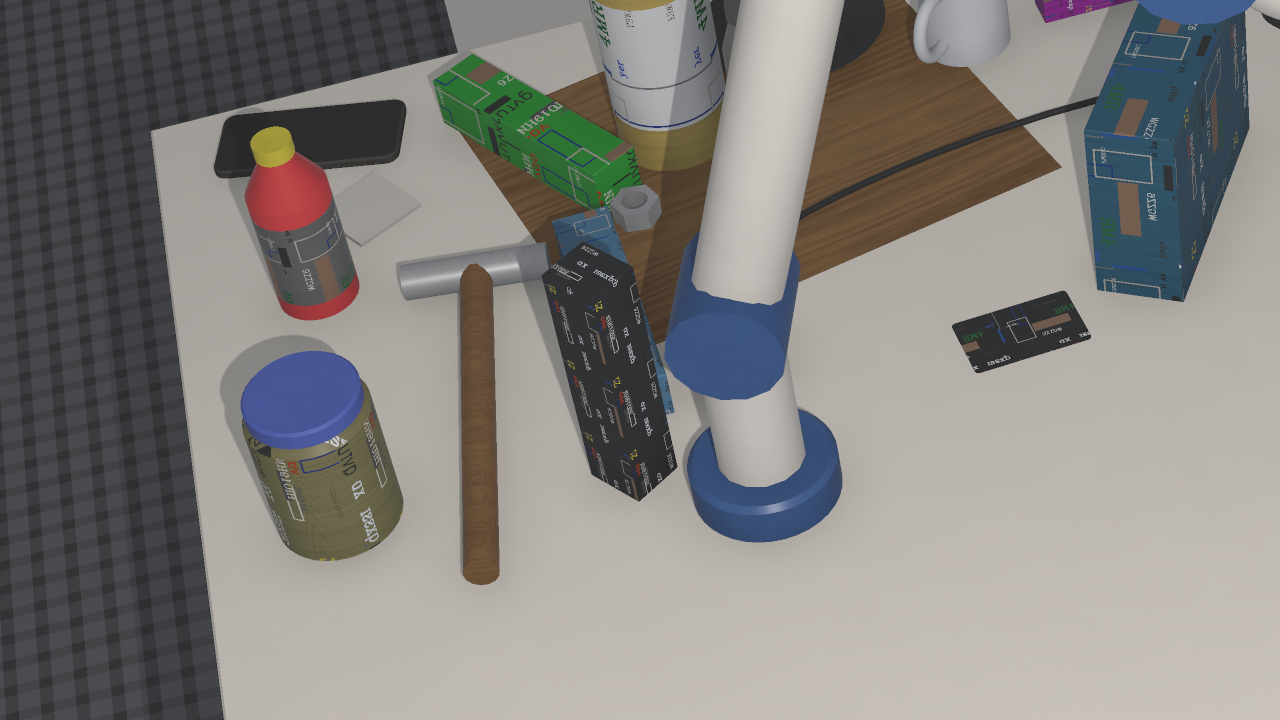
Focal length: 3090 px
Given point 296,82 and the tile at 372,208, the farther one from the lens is point 296,82.
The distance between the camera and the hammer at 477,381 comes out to 7.2 feet.
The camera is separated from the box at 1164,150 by 6.8 feet.
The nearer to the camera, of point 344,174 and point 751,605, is point 751,605.
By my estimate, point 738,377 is 6.5 feet from the camera.
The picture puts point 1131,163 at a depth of 6.9 feet.
